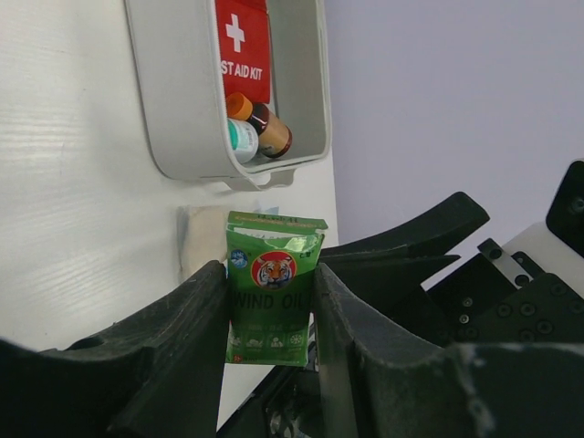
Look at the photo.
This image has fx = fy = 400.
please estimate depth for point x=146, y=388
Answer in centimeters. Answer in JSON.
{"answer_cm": 6}
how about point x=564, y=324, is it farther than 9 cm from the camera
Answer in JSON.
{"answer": true}
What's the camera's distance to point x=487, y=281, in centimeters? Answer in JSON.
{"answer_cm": 20}
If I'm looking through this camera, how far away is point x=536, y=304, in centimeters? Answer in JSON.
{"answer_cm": 18}
